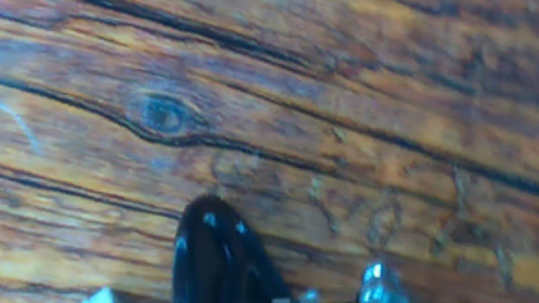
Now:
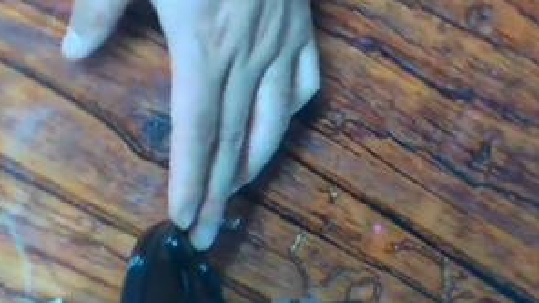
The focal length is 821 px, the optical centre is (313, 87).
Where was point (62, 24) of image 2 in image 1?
[39, 30]
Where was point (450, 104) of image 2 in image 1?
[436, 21]
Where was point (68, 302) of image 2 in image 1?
[115, 287]
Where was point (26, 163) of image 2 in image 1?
[42, 172]
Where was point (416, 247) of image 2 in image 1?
[426, 165]
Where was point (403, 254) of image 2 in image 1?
[416, 174]
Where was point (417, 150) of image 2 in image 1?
[413, 74]
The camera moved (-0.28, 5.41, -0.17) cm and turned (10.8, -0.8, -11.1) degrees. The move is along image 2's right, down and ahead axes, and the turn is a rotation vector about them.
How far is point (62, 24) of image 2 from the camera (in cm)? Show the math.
Match in image 1: (39, 30)
Lens distortion: small
Without the rotation = (39, 30) rotated by (-10.8, 0.8, 11.1) degrees = (53, 134)
Shift in y = 134 - 24 = 110 px
Pixels from centre = 134 - 87 = 47 px
Depth = (focal length × move down - pixels from centre × move ahead) / shift = (821 × 5.41 - 47 × (-0.17)) / 110 = (4441.61 - (-7.99)) / 110 = 4449.6 / 110 = 40.5 cm
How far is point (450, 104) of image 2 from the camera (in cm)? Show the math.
Match in image 1: (436, 21)
Lens distortion: small
Without the rotation = (436, 21) rotated by (-10.8, 0.8, 11.1) degrees = (444, 202)
Shift in y = 202 - 104 = 98 px
Pixels from centre = 202 - 87 = 115 px
Depth = (focal length × move down - pixels from centre × move ahead) / shift = (821 × 5.41 - 115 × (-0.17)) / 98 = (4441.61 - (-19.55)) / 98 = 4461.16 / 98 = 45.5 cm
